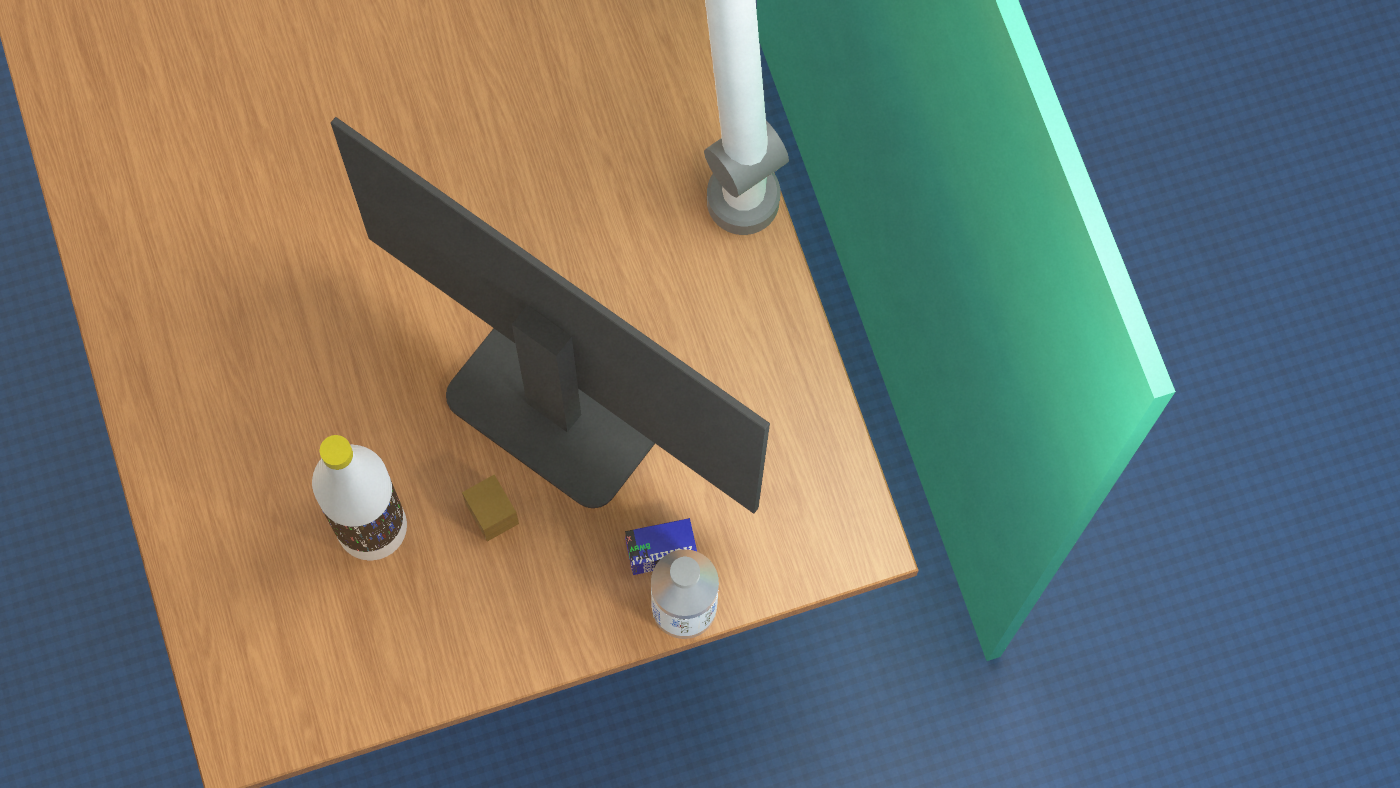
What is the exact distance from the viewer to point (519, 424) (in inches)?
106.23

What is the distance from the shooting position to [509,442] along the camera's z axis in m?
2.692

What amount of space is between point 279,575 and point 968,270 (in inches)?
32.51

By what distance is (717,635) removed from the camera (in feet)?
8.682

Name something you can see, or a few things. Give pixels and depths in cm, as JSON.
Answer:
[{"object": "box", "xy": [657, 543], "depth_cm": 262.1}, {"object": "bottle", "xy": [684, 593], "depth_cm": 250.8}]

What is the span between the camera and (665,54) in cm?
283.8

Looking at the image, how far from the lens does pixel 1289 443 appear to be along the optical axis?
348.4 centimetres

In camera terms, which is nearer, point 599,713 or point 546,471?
point 546,471

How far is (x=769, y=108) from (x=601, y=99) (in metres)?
0.833

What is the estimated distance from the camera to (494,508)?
262.8 centimetres

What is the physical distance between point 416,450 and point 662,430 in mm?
317

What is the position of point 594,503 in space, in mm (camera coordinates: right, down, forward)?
(-113, 117, 2673)

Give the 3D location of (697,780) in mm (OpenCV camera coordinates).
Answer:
(-3, 518, 3337)

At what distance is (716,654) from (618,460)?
0.763 m

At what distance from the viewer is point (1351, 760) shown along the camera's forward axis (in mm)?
3355

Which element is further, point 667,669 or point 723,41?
point 667,669

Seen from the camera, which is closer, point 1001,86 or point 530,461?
point 1001,86

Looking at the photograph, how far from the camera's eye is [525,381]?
8.594 feet
